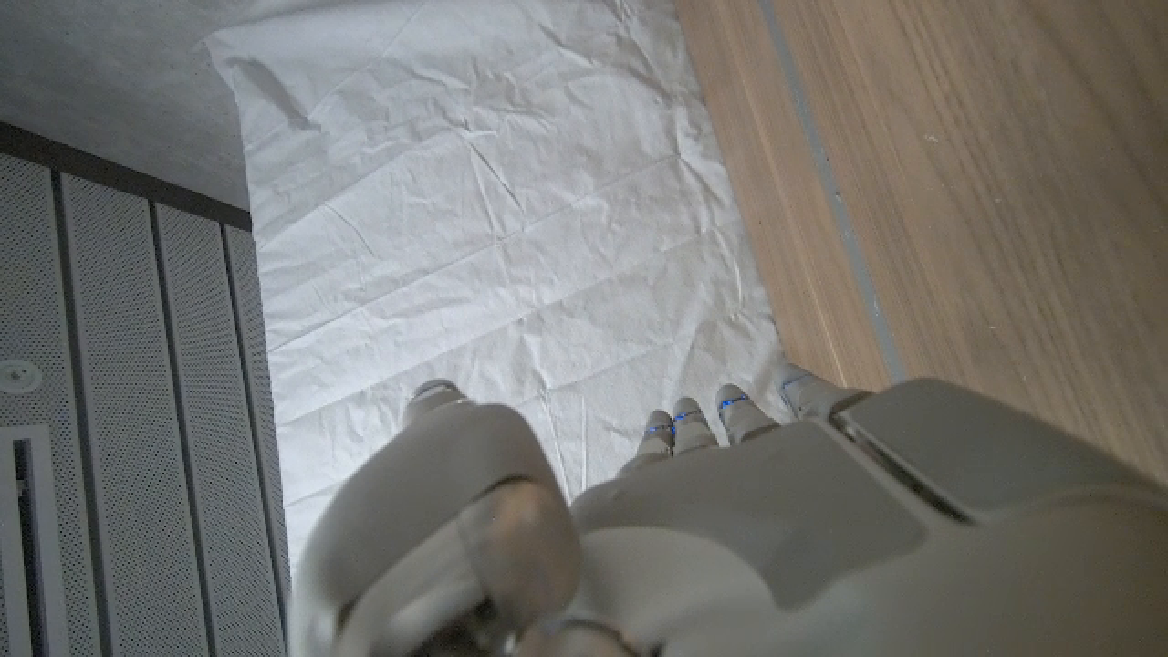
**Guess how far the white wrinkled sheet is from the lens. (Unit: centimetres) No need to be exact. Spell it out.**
Sixty-two centimetres

